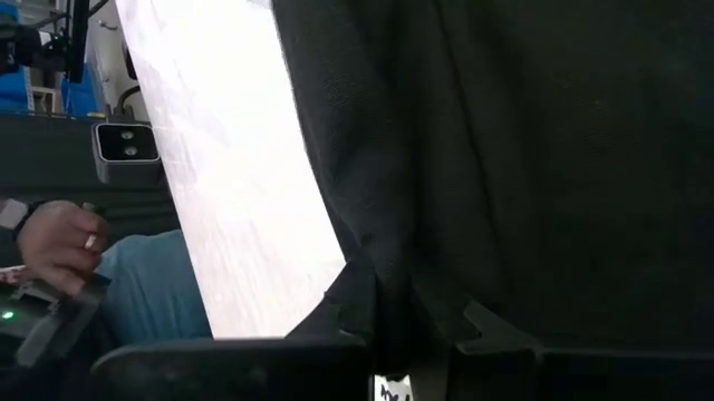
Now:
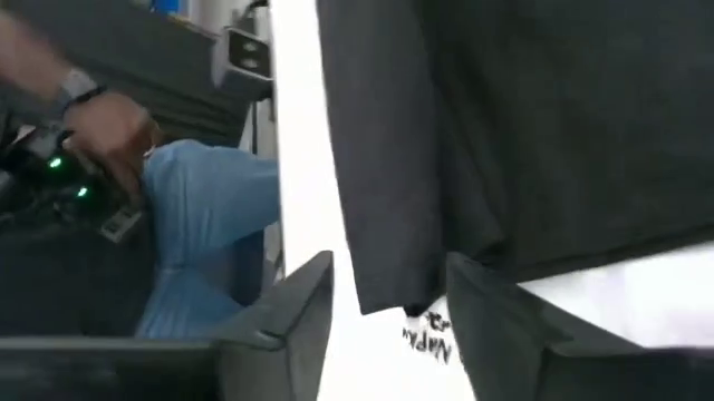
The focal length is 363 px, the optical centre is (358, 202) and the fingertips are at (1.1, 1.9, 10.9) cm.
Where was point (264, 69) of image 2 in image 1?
[147, 153]
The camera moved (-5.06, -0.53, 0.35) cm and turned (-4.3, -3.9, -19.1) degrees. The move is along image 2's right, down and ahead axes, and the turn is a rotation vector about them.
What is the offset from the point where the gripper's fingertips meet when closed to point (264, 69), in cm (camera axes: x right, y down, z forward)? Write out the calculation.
Match in image 1: (147, 153)
Lens distortion: small
Corrected for the turn = (147, 153) rotated by (4.3, 3.9, 19.1) degrees = (206, 66)
Parallax in x = 206 − 264 = -58 px
Pixels from centre = 206 − 358 = -152 px
Depth = (focal length × move right − pixels from centre × move ahead) ÷ parallax = (363 × (-5.06) − (-152) × 0.35) ÷ (-58) = (-1836.78 − (-53.2)) ÷ (-58) = -1783.58 ÷ (-58) = 30.8 cm
Right of the camera = (x − centre x) × depth ÷ focal length = (264 − 358) × 30.8 ÷ 363 = -8.0 cm
Down from the camera = (y − centre y) × depth ÷ focal length = (69 − 202) × 30.8 ÷ 363 = -11.3 cm
From the fingertips = (right, down, depth) − fingertips = (-8.0, -11.3, 30.8) − (1.1, 1.9, 10.9) = (-9.1, -13.2, 19.9) cm
Between the fingers? no
